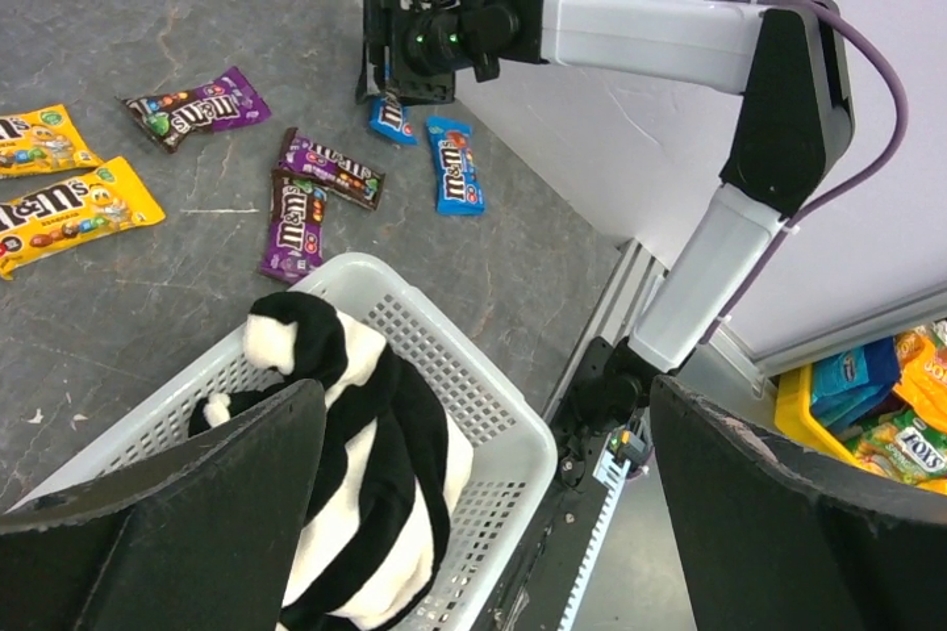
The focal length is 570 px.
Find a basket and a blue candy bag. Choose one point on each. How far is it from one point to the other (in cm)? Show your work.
Basket: at (357, 283), depth ≈ 48.6 cm
Blue candy bag: at (856, 375), depth ≈ 78.0 cm
Offset across the image ≈ 62.9 cm
Depth offset = 78.0 - 48.6 = 29.4 cm
Total distance = √(offset across the image² + depth offset²) = √(62.9² + 29.4²) = 69.4 cm
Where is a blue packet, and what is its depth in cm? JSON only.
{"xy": [461, 200], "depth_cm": 68.8}
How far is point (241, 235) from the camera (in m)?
0.541
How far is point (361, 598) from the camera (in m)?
0.415
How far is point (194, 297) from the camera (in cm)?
49.7
